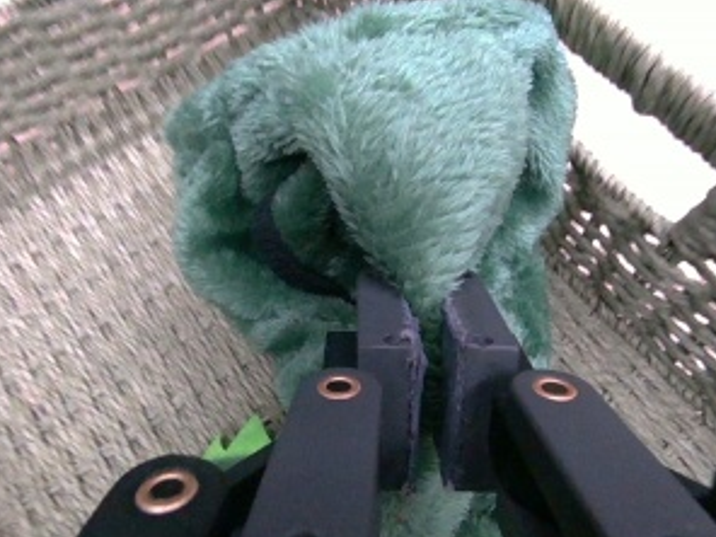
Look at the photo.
distance camera the woven basket located at 10,344
A. 15.3 centimetres
B. 22.9 centimetres
Answer: B
Depth to the green cloth located at 424,136, please.
A. 18.1 centimetres
B. 9.1 centimetres
Answer: B
is the point at 673,122 nearer to camera compared to the point at 656,139
A. Yes
B. No
Answer: A
Say the depth of the point at 378,327.
A. 8.4 centimetres
B. 13.7 centimetres
C. 22.3 centimetres
D. 5.1 centimetres
Answer: A
